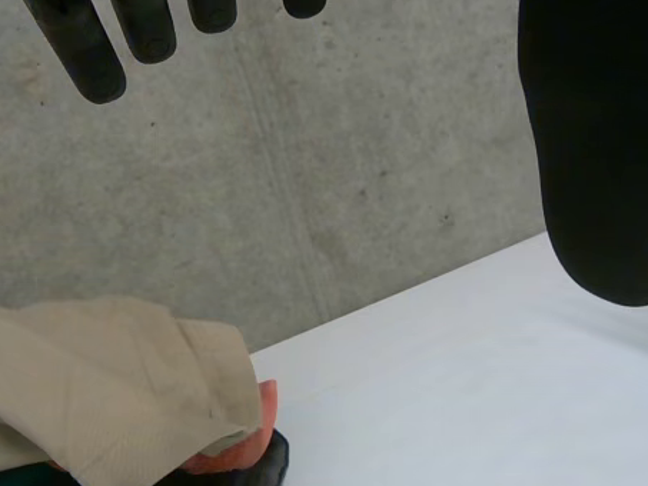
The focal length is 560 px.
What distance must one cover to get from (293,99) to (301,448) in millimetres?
424

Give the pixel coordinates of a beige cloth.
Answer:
[42, 390]

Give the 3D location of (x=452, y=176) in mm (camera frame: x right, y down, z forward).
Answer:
(185, -97, 807)

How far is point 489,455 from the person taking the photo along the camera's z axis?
1.387 ft

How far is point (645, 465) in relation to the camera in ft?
1.221

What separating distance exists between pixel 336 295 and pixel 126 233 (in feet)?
0.942

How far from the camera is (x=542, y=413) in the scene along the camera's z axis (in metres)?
0.449

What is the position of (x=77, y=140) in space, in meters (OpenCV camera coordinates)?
(-0.286, -0.119, 0.640)

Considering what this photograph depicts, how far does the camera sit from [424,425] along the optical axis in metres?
0.479

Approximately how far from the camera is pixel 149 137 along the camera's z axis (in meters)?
0.665

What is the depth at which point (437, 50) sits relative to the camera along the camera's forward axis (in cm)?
77.0

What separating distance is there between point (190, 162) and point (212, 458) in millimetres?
389

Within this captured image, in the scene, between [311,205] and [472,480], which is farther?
[311,205]

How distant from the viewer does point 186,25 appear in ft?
2.158

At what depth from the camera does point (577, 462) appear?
15.41 inches

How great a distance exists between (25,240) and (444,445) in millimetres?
503

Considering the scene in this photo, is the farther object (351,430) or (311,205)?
(311,205)

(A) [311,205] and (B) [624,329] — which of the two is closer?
(B) [624,329]
